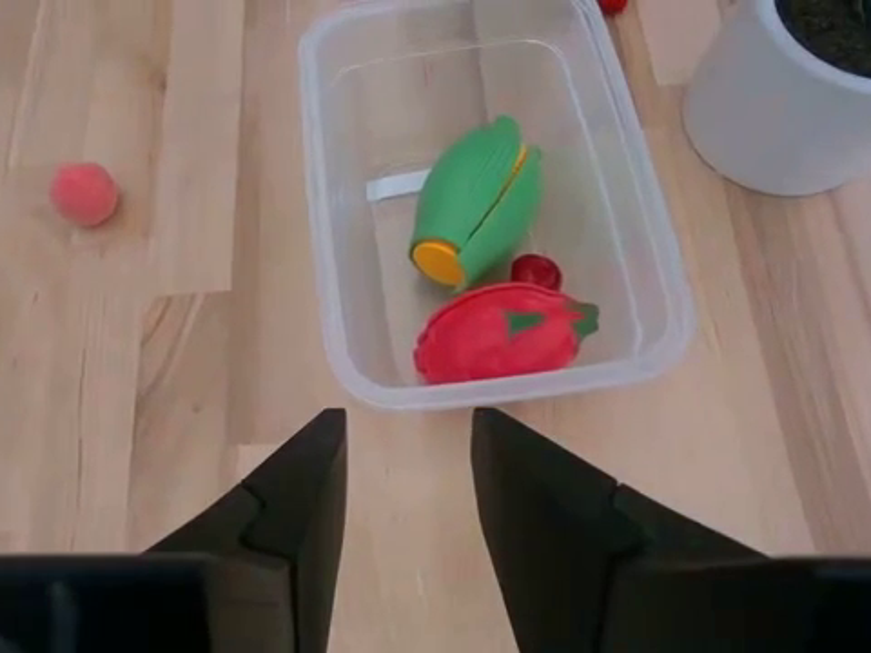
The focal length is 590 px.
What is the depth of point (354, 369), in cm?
19.3
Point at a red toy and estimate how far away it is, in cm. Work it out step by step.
Location: (508, 332)
Edge pixels: (419, 340), (597, 318)
Size in the image = sqrt((597 - 419)**2 + (340 - 318)**2) = 179 px
Physical size ~ 7.4 cm
Depth = focal length * physical size / size in the image = 590 * 7.4 / 179 = 24.4 cm
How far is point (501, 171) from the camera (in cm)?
25.7
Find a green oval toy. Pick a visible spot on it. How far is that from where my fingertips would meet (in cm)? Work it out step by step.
Where the fingertips would meet: at (422, 431), depth ~ 10.9 cm
Green oval toy: at (481, 189), depth ~ 25.1 cm
Ahead = object depth - fingertip depth = 25.1 - 10.9 = 14.2 cm
Right of the fingertips ~ 3.9 cm
Down from the fingertips ~ -7.9 cm
Straight-line distance = sqrt(ahead**2 + right**2 + down**2) = sqrt(14.2**2 + 3.9**2 + (-7.9)**2) = 16.7 cm
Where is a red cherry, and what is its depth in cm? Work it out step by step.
Location: (534, 269)
Edge pixels: (512, 264), (561, 276)
Size in the image = sqrt((561 - 512)**2 + (276 - 264)**2) = 50 px
Physical size ~ 2.3 cm
Depth = focal length * physical size / size in the image = 590 * 2.3 / 50 = 27.1 cm
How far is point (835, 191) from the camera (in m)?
0.29
